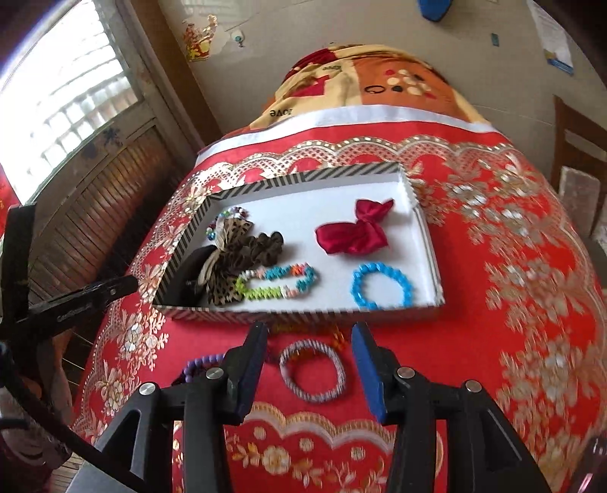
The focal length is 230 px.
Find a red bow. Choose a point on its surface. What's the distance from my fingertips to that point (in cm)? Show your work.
Where the fingertips would meet: at (307, 333), depth ≈ 12.9 cm
Red bow: at (355, 230), depth ≈ 25.5 cm
Ahead = object depth - fingertip depth = 25.5 - 12.9 = 12.6 cm
Right of the fingertips ≈ 5.4 cm
Down from the fingertips ≈ -8.0 cm
Distance = √(ahead² + right² + down²) = √(12.6² + 5.4² + (-8.0)²) = 15.9 cm
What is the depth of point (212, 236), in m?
0.348
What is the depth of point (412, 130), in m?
0.333
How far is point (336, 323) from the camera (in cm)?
20.9
